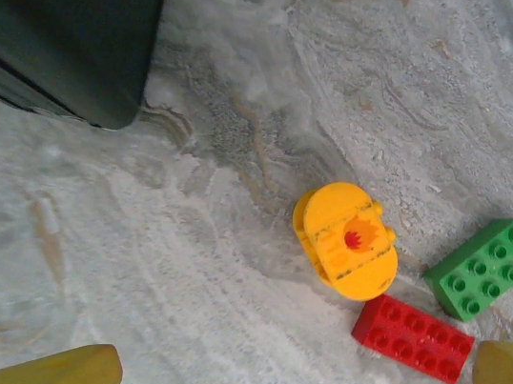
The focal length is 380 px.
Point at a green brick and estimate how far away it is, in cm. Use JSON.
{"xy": [500, 255], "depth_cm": 21.8}
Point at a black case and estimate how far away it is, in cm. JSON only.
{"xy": [70, 55], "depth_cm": 11.3}
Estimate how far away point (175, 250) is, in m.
0.21
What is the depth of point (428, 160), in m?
0.23
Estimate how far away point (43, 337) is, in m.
0.20
